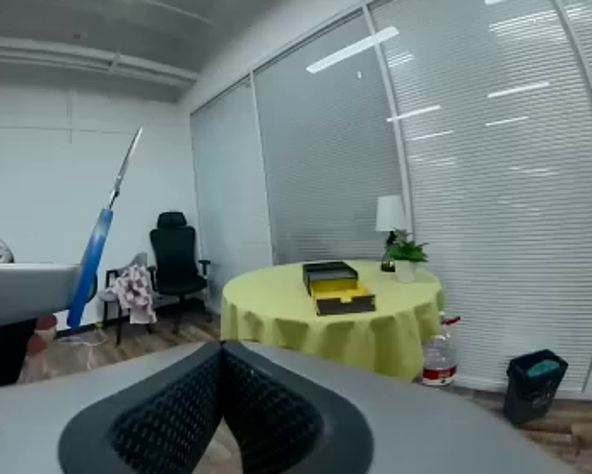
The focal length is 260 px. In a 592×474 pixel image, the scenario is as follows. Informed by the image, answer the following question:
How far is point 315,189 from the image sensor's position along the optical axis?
6.205ft

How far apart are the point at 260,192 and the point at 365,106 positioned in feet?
3.537

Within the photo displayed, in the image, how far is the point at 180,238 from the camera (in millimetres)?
2666

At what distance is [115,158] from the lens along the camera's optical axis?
2.193 m

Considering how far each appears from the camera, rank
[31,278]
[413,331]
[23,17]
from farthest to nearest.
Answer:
[23,17]
[413,331]
[31,278]

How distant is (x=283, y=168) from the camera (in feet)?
6.661

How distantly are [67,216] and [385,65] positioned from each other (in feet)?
9.638

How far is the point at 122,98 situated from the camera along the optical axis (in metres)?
2.210

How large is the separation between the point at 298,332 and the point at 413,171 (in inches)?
45.38

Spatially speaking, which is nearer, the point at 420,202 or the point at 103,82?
the point at 420,202

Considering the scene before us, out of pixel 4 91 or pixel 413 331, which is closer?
pixel 413 331

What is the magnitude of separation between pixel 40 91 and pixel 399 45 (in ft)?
10.527

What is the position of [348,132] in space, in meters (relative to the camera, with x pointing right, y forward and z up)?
(0.367, 1.676, 0.681)

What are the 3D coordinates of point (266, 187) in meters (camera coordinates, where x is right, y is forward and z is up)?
(-0.244, 2.152, 0.417)

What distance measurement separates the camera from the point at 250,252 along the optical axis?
235.7cm

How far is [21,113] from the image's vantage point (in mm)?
1410

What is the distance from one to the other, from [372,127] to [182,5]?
2.543 metres

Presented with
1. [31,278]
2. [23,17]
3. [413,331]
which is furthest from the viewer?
[23,17]

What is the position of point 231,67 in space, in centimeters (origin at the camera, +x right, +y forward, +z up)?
(-55.9, 217.5, 167.0)

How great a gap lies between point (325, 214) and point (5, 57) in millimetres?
3103

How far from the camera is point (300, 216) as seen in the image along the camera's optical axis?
6.567 feet

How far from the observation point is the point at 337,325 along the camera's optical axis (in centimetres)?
80.2

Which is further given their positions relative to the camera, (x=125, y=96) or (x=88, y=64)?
(x=125, y=96)
